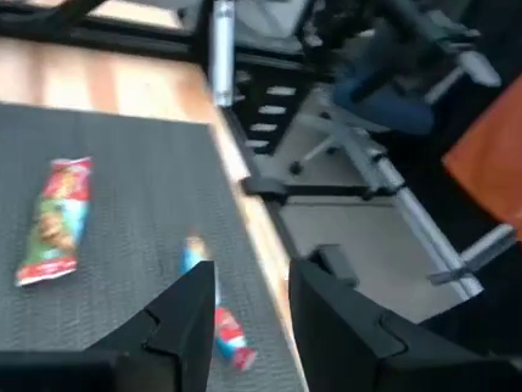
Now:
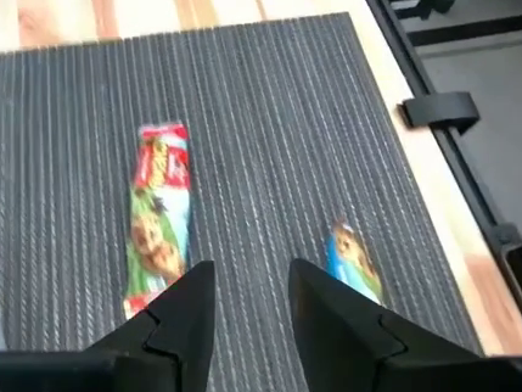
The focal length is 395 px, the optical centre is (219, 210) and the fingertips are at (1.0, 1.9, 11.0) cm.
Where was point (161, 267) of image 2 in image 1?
[57, 244]
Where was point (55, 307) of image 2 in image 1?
out of view
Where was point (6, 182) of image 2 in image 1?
out of view
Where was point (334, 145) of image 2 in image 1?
[195, 195]
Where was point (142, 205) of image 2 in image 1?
[49, 206]
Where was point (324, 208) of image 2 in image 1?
[185, 231]
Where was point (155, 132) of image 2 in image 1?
[65, 164]
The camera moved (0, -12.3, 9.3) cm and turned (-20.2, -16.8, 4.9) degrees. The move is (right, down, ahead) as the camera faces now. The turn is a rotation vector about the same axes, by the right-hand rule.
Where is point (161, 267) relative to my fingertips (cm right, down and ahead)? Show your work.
Match in image 1: (57, 244)
Lens distortion: small
Corrected for the turn = (57, 244) rotated by (20.2, 16.8, -4.9) degrees = (177, 112)
Disparity in y = 112 - 267 = -155 px
Pixels from centre = 112 - 210 = -98 px
Depth = (focal length * move down - pixels from centre * move ahead) / disparity = (395 * (-12.3) - (-98) * 9.3) / (-155) = (-4858.5 - (-911.4)) / (-155) = -3947.1 / (-155) = 25.5 cm
Right of the camera = (x - centre x) * depth / focal length = (161 - 219) * 25.5 / 395 = -3.7 cm
Down from the camera = (y - centre y) * depth / focal length = (267 - 210) * 25.5 / 395 = 3.7 cm
From the fingertips = (right, down, depth) - fingertips = (-3.7, 3.7, 25.5) - (1.0, 1.9, 11.0) = (-4.7, 1.8, 14.5) cm
Between the fingers? no
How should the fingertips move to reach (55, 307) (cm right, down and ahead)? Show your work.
Match in image 1: out of view, so can't triangulate
Depth by eye ~ 26.3 cm
Right of the camera = (x - centre x) * depth / focal length = (55 - 219) * 26.3 / 395 = -10.9 cm
Down from the camera = (y - centre y) * depth / focal length = (307 - 210) * 26.3 / 395 = 6.5 cm
From the fingertips = (right, down, depth) - fingertips = (-10.9, 6.5, 26.3) - (1.0, 1.9, 11.0) = (-11.9, 4.6, 15.3) cm
Between the fingers? no
